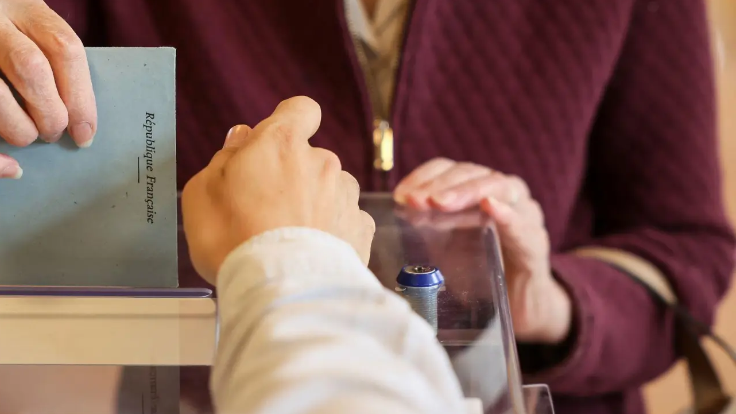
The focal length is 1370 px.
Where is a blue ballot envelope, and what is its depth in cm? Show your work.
Pixel: (97, 188)
Endpoints: (45, 283), (172, 48)
Apparent size = √((172 - 45)² + (283 - 48)²) = 267 px
Actual size ≈ 12.7 cm
Depth = focal length × actual size / apparent size = 1370 × 12.7 / 267 = 65.2 cm
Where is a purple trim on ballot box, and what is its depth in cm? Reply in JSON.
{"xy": [86, 291], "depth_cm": 67.1}
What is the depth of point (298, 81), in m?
0.99
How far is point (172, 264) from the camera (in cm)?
66.2
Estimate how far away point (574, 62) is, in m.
1.00
